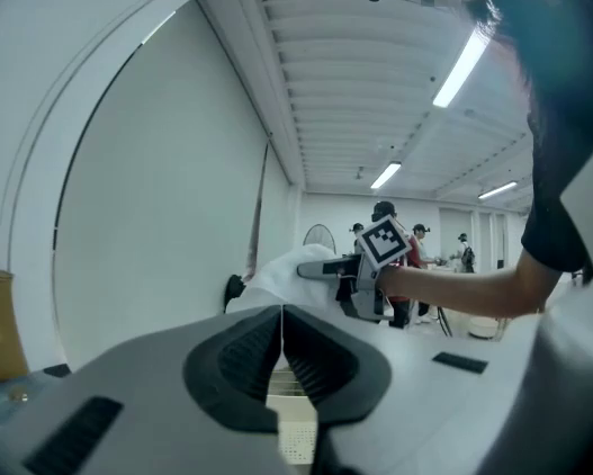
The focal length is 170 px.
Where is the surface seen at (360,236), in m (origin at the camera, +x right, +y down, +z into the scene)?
(0.101, 0.000, 0.260)

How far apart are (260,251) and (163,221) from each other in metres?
1.528

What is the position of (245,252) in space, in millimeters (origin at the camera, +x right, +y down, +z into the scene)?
(-529, 165, 1727)

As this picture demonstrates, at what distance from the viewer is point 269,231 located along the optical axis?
245.4 centimetres

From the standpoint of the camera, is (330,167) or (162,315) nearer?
(162,315)

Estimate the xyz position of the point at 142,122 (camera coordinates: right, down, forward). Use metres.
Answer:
(-0.607, -0.453, 0.424)

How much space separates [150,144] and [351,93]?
208.3 centimetres

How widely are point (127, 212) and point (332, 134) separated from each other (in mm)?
2705

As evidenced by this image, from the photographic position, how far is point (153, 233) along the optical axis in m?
0.608

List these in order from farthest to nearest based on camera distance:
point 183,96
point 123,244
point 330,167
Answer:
point 330,167
point 183,96
point 123,244

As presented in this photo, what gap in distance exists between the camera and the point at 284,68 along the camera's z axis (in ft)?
4.110

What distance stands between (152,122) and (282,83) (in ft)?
5.130

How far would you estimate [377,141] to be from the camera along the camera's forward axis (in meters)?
2.375

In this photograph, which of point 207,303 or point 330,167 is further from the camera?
point 330,167

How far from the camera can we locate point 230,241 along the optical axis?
1381 mm

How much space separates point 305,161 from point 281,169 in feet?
2.239

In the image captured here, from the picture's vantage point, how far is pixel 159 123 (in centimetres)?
51.0

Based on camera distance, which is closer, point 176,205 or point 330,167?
point 176,205

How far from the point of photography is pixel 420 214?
407.8 cm

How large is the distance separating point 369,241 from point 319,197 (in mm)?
4196

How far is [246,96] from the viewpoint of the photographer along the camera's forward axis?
126.2 centimetres

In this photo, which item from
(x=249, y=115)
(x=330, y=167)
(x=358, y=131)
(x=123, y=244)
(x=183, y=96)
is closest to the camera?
(x=123, y=244)

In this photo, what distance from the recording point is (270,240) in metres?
2.568
